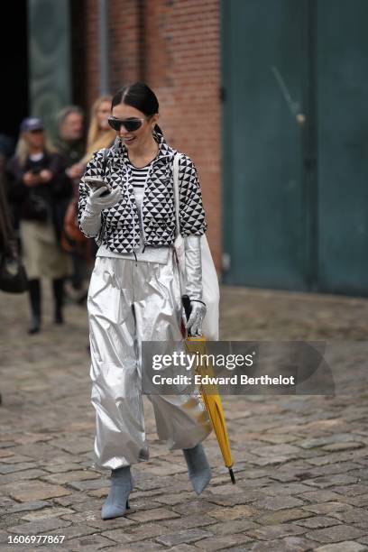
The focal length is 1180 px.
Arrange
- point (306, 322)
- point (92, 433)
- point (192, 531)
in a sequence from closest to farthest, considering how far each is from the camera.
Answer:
point (192, 531)
point (92, 433)
point (306, 322)

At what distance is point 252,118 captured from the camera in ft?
42.1

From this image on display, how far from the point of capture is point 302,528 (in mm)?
4945

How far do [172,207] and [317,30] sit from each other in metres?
7.30

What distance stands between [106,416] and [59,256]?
235 inches

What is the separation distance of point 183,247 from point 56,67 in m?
10.2

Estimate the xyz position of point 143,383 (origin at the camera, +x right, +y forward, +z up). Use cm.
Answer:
(-18, 518, -47)

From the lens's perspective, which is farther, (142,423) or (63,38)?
(63,38)

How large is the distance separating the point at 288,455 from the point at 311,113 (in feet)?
21.6

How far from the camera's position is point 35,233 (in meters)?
10.9

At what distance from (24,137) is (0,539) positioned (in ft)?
21.1

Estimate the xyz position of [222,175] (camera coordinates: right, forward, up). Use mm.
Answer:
(433, 13305, 1137)

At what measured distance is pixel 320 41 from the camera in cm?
1201

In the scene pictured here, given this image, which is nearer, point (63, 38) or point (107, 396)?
point (107, 396)

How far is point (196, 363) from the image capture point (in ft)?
17.1

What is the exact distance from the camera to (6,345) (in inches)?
397

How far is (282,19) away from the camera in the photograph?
40.5 feet

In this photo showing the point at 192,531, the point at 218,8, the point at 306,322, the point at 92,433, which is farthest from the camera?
the point at 218,8

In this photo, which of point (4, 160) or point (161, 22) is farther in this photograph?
point (161, 22)

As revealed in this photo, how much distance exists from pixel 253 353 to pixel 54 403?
2.87 metres

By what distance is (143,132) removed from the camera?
5.14 meters

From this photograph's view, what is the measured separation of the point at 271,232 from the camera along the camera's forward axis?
41.7ft

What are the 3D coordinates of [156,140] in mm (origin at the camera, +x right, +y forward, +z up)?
(-125, 5336, 616)
